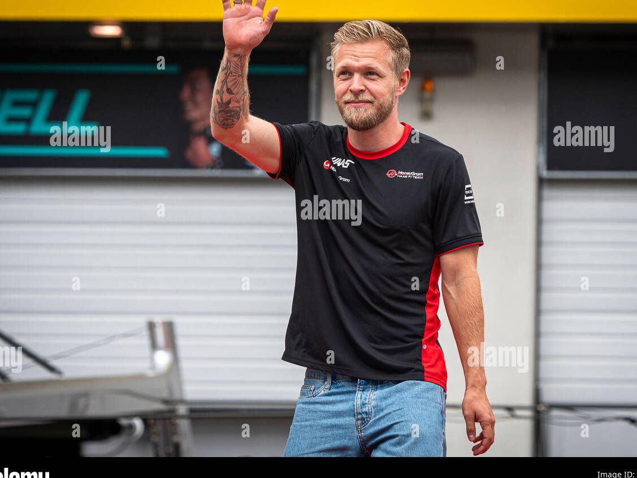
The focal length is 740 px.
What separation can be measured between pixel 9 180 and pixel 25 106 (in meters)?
0.70

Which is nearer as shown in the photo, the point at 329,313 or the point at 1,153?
the point at 329,313

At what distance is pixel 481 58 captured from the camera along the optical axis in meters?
6.47

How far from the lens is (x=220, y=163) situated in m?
6.66

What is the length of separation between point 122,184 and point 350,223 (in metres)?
4.34

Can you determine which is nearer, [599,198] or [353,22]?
[353,22]

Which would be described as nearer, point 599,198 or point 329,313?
point 329,313

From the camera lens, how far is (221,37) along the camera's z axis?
6.46 meters

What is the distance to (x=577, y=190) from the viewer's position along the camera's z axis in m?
6.54

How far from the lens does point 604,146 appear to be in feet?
21.2

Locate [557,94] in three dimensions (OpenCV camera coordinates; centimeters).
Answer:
(209, -126, 648)

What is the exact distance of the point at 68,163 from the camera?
6745 mm

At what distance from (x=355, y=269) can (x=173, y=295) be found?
423 centimetres

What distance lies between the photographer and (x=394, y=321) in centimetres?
284

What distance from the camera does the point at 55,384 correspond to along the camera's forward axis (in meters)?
5.38

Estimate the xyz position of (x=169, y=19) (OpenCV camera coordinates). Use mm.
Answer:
(-1185, -1748, 5938)

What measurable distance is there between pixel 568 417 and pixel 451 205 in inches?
168

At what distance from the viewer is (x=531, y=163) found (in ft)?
21.2

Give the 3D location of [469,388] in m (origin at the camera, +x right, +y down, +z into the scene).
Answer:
(0.60, 0.59, 2.92)

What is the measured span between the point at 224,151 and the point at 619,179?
3.51 m

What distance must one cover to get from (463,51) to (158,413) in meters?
3.84
